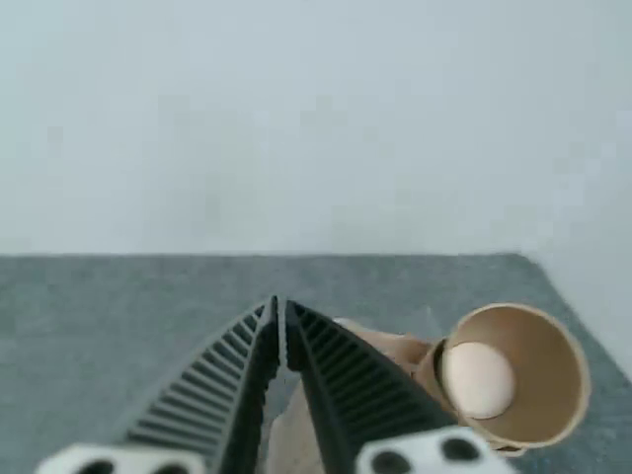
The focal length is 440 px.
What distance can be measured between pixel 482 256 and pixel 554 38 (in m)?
0.36

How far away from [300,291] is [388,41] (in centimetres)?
29.9

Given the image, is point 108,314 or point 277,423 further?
point 108,314

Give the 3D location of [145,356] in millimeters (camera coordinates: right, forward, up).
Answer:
(-163, 433, -115)

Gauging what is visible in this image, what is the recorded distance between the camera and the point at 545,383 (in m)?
0.29

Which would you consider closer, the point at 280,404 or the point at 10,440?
the point at 10,440

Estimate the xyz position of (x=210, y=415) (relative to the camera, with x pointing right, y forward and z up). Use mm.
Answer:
(-20, 85, -34)

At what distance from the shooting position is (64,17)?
13.08 inches

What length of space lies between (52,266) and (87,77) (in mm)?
215

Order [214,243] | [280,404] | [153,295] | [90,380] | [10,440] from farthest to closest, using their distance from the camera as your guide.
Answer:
1. [214,243]
2. [153,295]
3. [280,404]
4. [90,380]
5. [10,440]

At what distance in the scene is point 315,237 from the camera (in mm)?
599

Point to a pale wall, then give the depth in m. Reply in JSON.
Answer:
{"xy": [296, 118], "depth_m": 0.464}

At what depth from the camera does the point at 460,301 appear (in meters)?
0.64

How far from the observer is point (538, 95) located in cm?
54.3

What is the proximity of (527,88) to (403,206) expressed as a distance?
204 millimetres

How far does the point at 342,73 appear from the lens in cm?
44.2

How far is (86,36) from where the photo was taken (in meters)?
0.35

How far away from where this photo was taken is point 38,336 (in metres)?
0.42
